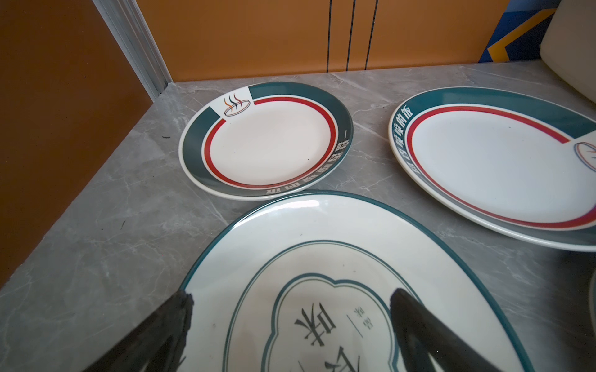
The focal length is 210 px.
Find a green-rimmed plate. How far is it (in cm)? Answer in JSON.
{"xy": [265, 140], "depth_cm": 26.5}
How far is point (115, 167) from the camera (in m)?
0.261
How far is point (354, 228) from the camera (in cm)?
17.3
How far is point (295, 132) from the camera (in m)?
0.268
